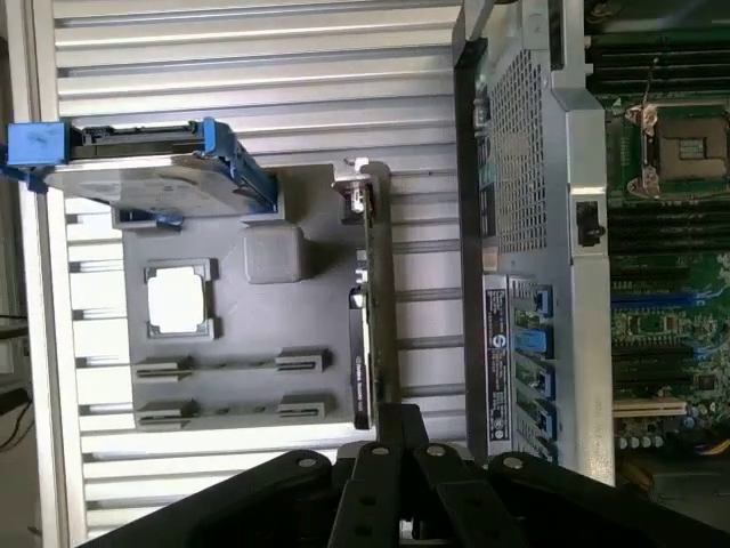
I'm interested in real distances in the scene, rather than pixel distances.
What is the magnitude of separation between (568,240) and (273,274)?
0.140 metres

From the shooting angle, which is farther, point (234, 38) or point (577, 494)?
point (234, 38)

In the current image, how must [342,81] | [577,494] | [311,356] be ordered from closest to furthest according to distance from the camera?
[577,494], [311,356], [342,81]

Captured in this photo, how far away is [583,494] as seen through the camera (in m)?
0.088

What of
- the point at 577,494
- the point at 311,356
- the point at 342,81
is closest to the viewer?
the point at 577,494

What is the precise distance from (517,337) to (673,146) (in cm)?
19.1

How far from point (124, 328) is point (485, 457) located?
30.9 centimetres

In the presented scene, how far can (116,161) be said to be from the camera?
21.8cm

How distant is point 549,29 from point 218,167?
0.175 meters

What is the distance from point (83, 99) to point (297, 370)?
0.938ft

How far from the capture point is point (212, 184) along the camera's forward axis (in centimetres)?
25.8

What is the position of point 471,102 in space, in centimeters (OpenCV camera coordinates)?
(8.3, -13.6, 34.4)

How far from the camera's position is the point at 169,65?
367 mm

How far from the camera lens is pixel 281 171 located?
327 mm

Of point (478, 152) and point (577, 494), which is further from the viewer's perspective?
point (478, 152)

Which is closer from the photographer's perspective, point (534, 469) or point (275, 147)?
point (534, 469)

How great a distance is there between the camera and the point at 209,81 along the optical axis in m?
0.367

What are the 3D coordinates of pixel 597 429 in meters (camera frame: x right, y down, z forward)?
(0.102, 0.066, 0.195)

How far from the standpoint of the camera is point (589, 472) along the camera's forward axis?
0.639ft

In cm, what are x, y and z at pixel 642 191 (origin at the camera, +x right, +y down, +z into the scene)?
(21.5, -6.8, 34.3)

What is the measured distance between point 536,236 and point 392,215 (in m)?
0.146

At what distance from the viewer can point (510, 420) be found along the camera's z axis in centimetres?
34.8

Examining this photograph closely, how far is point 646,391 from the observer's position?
1.130 feet
